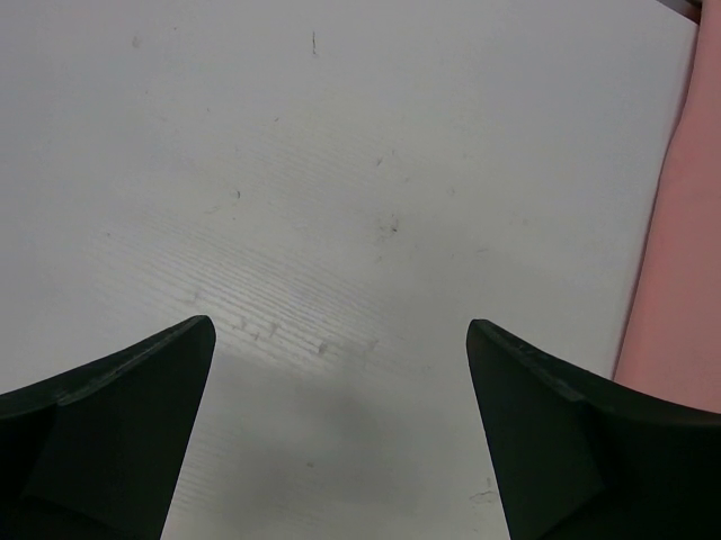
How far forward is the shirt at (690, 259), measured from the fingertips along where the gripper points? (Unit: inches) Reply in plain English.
The gripper's remaining advance to be level with the shirt at (690, 259) is 4.9 inches.
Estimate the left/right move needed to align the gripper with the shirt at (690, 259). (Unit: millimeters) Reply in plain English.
The side-to-side move that centers the gripper on the shirt at (690, 259) is 241 millimeters right.
